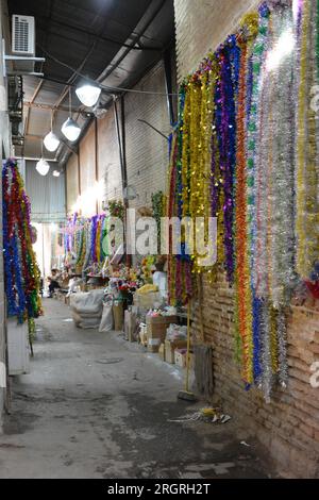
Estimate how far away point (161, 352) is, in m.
8.445
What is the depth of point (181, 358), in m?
7.707
